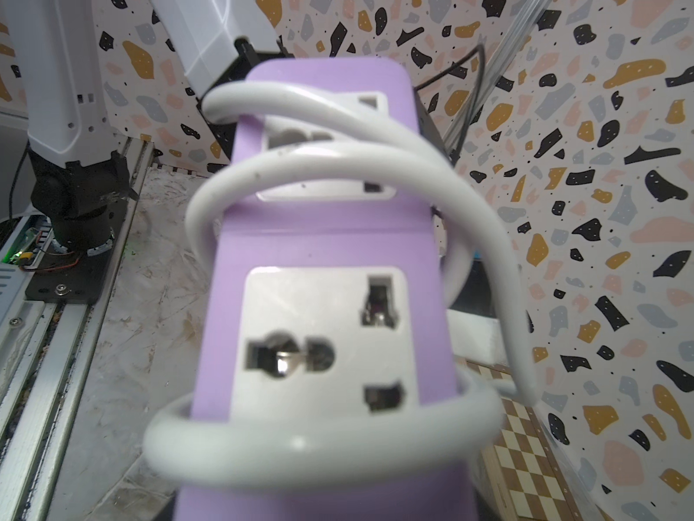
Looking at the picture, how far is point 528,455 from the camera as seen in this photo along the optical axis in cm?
46.6

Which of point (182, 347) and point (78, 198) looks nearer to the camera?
point (78, 198)

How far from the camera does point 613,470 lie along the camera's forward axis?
506mm

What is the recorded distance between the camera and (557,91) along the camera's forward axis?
634 mm

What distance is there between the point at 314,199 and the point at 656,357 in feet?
2.134

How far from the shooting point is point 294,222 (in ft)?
0.212

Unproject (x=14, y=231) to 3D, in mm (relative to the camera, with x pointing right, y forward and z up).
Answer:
(-461, 369, 38)

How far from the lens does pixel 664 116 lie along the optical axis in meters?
0.499

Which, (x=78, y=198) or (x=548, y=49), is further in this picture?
(x=548, y=49)

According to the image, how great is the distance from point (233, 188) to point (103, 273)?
44.5cm

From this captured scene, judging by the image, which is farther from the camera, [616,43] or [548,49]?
[548,49]

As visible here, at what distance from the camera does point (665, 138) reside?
1.628ft

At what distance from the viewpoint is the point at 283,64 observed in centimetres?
8.4

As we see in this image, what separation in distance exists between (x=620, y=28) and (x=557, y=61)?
9.7 cm

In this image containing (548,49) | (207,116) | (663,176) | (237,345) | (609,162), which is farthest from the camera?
(548,49)

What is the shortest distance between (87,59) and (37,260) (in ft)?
0.866

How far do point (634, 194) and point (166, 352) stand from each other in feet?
2.489

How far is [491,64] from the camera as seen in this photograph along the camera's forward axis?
734mm

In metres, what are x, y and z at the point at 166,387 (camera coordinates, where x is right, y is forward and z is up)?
(-0.216, 0.333, -0.140)

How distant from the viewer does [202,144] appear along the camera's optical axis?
66.2cm

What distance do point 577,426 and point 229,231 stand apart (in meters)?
0.717

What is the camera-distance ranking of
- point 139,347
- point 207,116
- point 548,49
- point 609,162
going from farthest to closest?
point 548,49
point 609,162
point 139,347
point 207,116

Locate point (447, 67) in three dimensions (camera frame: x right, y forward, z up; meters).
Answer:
(0.241, 0.722, 0.437)
